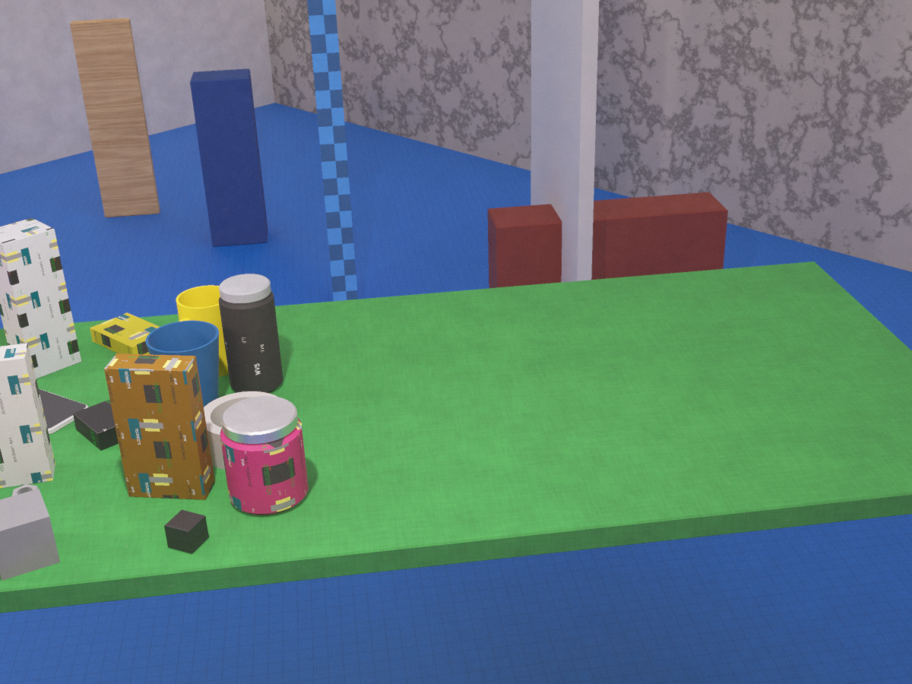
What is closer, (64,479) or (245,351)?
(64,479)

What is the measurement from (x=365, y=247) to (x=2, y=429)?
236.1 cm

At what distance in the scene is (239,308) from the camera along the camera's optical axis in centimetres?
139.9

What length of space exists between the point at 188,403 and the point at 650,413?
1.851 ft

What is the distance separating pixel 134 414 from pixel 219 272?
7.426 feet

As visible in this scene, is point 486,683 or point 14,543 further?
point 486,683

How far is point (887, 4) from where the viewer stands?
305.7 cm

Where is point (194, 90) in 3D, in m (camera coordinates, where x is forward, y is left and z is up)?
(3.379, 0.790, 0.758)

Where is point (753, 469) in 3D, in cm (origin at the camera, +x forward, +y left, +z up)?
(127.6, -33.9, -14.5)

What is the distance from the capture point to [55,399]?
4.766ft

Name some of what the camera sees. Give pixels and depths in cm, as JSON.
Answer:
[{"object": "jar", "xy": [264, 455], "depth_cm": 118.4}]

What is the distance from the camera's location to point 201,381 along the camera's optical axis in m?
1.382

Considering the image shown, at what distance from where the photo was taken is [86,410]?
139.1 cm

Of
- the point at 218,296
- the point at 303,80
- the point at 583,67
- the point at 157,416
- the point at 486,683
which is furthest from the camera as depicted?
the point at 303,80

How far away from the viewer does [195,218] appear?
12.641 feet

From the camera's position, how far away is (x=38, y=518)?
113.1 cm

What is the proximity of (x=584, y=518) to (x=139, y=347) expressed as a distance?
0.704 meters

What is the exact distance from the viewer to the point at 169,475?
1.243 m
